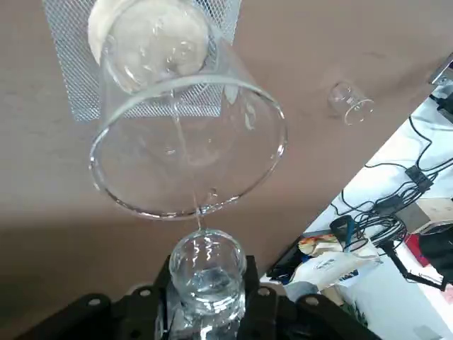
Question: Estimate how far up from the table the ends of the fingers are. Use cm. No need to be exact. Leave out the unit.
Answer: 28

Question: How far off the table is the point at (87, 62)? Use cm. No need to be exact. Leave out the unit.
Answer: 13

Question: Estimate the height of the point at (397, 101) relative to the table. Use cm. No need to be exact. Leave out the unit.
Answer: 0

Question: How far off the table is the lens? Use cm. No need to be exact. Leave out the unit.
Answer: 33

